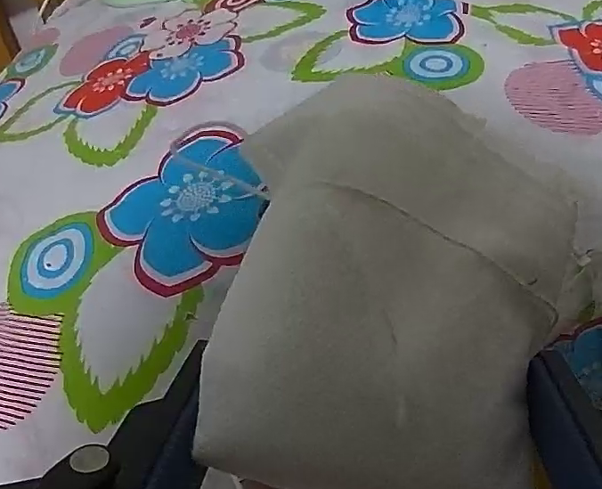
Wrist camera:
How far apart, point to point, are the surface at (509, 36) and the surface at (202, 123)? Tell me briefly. About 0.176 m apart.
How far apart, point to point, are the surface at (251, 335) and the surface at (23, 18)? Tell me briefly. About 0.685 m apart.
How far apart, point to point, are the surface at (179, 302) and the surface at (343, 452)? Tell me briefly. About 0.118 m apart.
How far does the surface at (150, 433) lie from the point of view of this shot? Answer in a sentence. I'd estimate 0.085 m.
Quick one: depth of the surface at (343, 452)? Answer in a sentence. The surface at (343, 452) sits about 0.087 m away.
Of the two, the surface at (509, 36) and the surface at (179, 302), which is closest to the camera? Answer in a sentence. That would be the surface at (179, 302).
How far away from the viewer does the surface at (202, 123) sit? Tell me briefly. Somewhere near 0.269 m.
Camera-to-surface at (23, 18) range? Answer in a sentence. It's 0.597 m away.
